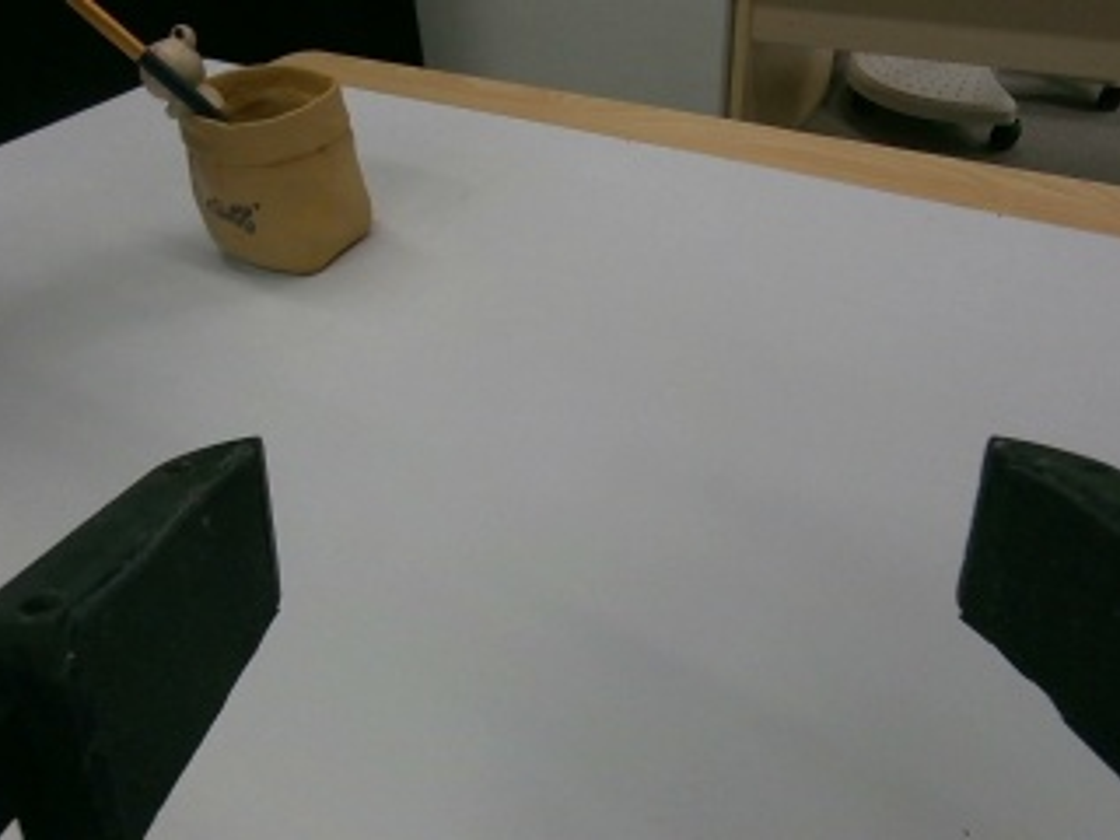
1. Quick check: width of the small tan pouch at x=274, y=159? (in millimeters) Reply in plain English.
The small tan pouch at x=274, y=159 is approximately 79 mm in width.
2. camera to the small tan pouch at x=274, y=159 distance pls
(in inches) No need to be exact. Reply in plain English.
The distance between the lens and the small tan pouch at x=274, y=159 is 13 in.
